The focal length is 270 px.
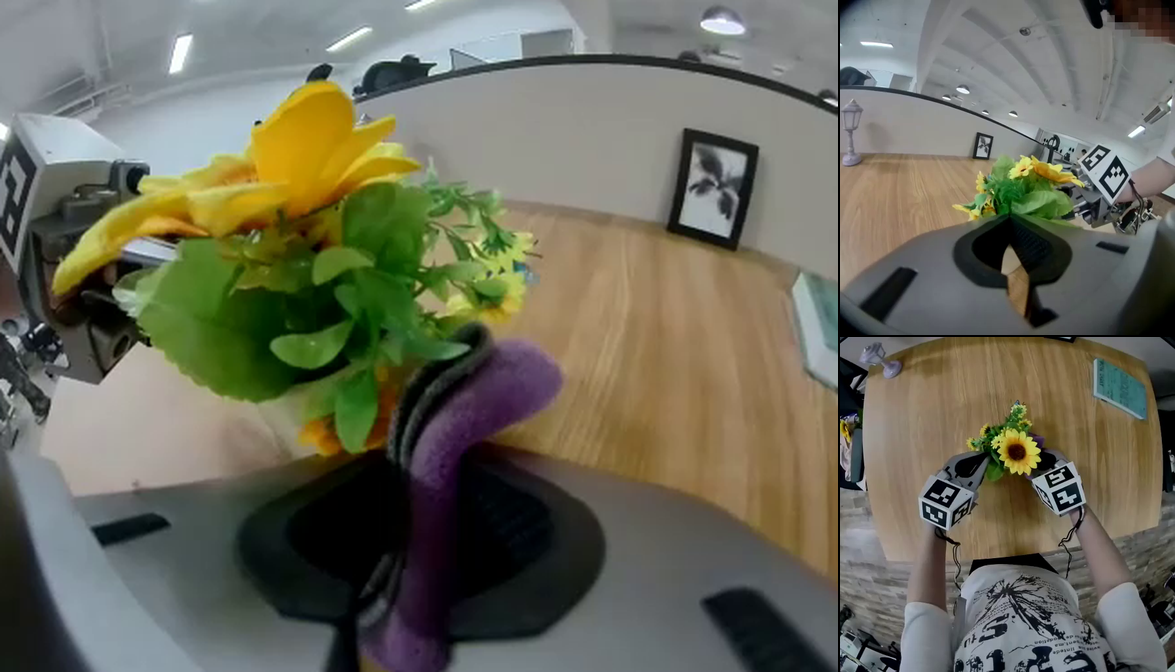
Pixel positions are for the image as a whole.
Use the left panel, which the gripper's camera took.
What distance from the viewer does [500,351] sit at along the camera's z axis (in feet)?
0.32

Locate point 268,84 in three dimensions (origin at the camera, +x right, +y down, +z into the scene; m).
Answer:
(-3.022, -4.811, 3.569)

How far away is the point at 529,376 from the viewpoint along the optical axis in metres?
0.09

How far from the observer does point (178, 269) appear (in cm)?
7.5

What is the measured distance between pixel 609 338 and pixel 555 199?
34.4 cm

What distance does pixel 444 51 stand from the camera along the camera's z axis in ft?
9.76

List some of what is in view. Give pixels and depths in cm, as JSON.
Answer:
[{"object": "soft purple cloth", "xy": [470, 408], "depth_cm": 8.9}]

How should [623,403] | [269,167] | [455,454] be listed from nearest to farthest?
1. [269,167]
2. [455,454]
3. [623,403]

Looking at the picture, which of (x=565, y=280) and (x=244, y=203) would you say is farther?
(x=565, y=280)

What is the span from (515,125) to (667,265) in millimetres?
332

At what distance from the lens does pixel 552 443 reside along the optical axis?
142mm

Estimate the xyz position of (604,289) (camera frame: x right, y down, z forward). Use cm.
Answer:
(18.0, -4.1, 23.0)

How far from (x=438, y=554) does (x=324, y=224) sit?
130mm

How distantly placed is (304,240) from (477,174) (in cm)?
50.1

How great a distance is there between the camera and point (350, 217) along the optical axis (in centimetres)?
9.0

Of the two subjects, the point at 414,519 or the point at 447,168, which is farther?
the point at 447,168

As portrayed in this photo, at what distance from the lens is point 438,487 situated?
0.302ft

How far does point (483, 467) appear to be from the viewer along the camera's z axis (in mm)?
83
